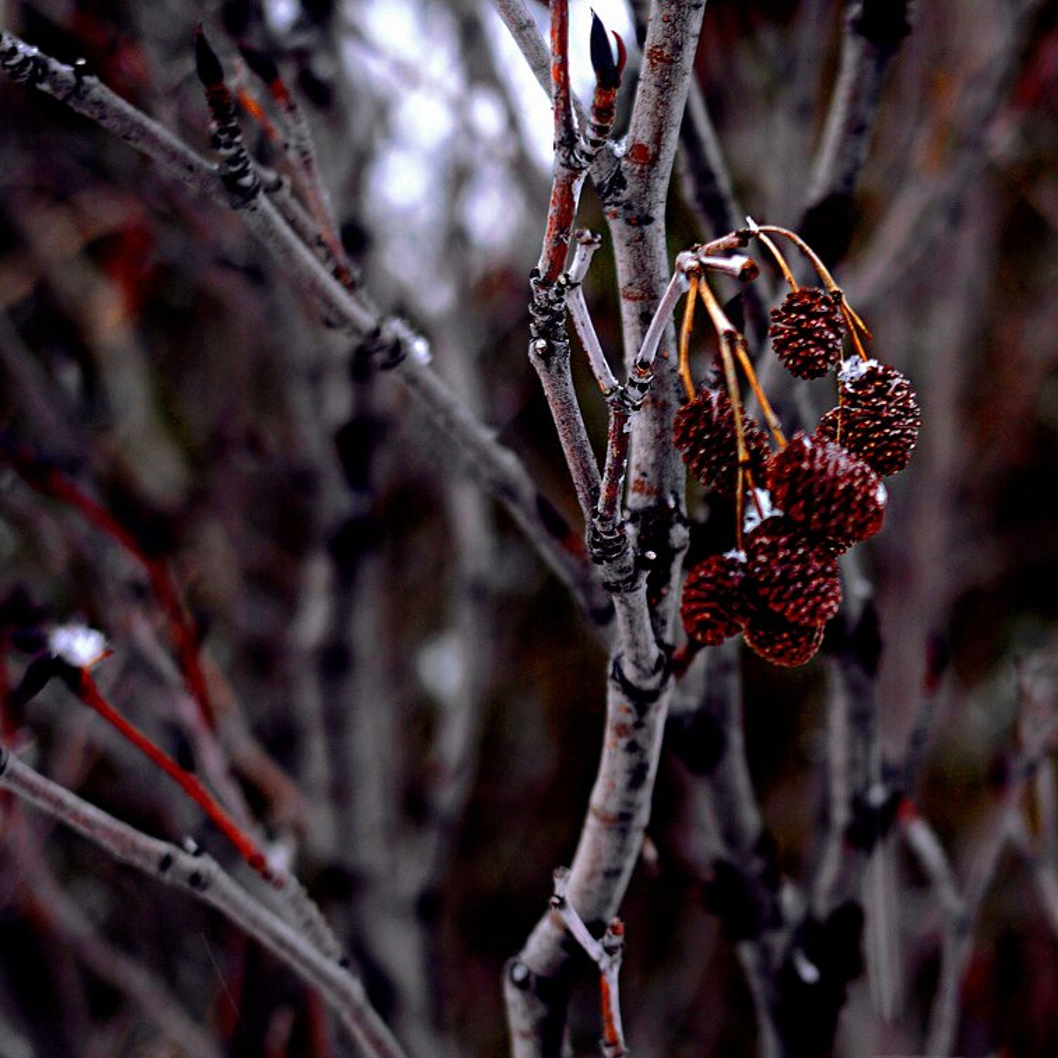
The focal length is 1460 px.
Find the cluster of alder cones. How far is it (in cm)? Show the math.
Position in the image: (791, 473)
Edge pixels: (765, 657), (822, 266)
Size in the image = √((822 - 765)² + (657 - 266)²) = 395 px
Actual size ≈ 4.5 cm
Distance from the camera = focal length × actual size / size in the image = 1460 × 4.5 / 395 = 16.6 cm
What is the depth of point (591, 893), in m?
0.18
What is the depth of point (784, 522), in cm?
16.5
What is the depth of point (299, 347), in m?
0.35
